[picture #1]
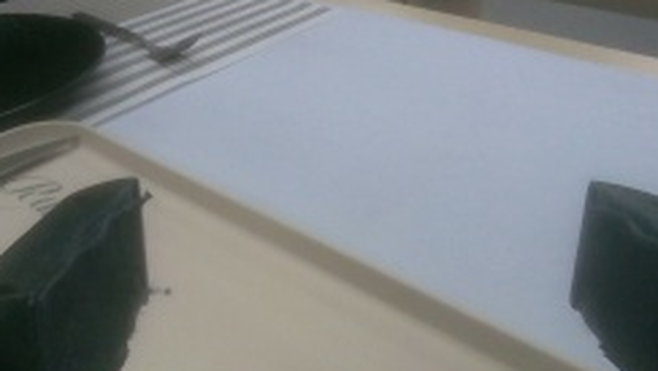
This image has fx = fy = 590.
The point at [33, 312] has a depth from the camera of 0.061 m.
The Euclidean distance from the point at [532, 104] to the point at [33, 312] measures 0.379 m.
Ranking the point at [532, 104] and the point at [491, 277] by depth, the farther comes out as the point at [532, 104].
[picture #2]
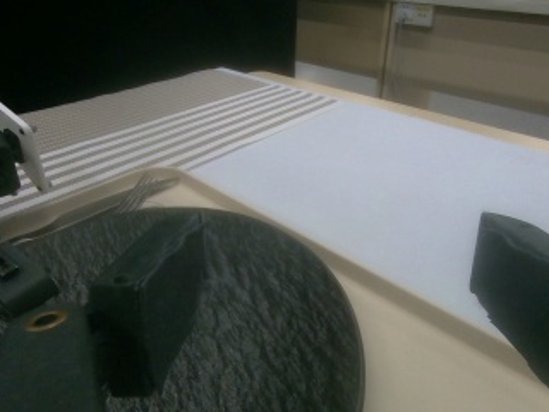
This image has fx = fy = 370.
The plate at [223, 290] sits 0.221 m from the camera.
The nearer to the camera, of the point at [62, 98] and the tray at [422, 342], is the tray at [422, 342].
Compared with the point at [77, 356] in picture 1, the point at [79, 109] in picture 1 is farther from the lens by 0.310 m.
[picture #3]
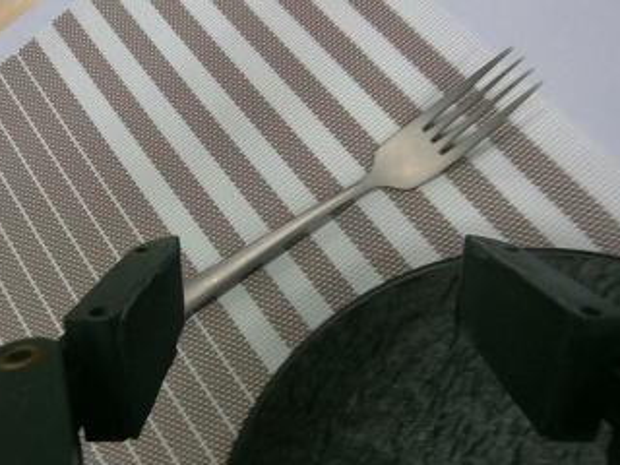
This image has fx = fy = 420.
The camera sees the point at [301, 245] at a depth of 0.174 m.
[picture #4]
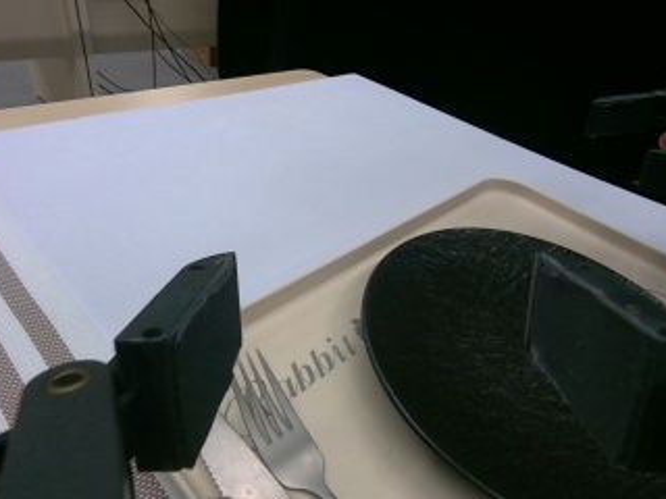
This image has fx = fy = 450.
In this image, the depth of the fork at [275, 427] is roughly 0.213 m.
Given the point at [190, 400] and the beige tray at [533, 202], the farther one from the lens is the beige tray at [533, 202].
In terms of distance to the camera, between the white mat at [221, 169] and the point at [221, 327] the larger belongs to the white mat at [221, 169].
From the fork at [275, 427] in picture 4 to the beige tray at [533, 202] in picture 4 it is 0.322 m.
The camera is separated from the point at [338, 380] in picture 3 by 0.146 m.
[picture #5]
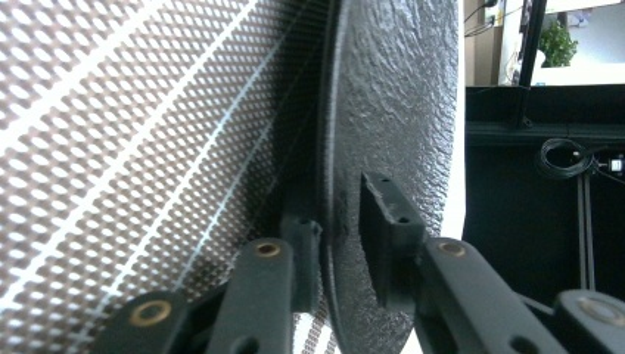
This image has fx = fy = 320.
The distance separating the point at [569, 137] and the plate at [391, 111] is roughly 1.840 m.
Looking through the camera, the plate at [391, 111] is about 0.144 m away.
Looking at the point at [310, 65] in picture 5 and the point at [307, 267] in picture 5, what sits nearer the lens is the point at [307, 267] in picture 5.
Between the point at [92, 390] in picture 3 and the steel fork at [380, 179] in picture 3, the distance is 0.135 m.
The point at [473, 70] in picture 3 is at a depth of 0.182 m.
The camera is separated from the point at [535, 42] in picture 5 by 1.326 m.
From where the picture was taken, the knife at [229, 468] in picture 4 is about 0.195 m away.
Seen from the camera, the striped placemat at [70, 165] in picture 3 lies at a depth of 0.191 m.
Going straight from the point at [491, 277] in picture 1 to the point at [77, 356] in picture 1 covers 0.216 m.
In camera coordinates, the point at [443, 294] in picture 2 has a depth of 0.233 m.
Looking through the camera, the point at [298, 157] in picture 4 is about 0.443 m away.
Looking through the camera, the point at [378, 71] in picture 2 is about 1.596 m away.
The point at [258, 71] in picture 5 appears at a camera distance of 0.086 m.
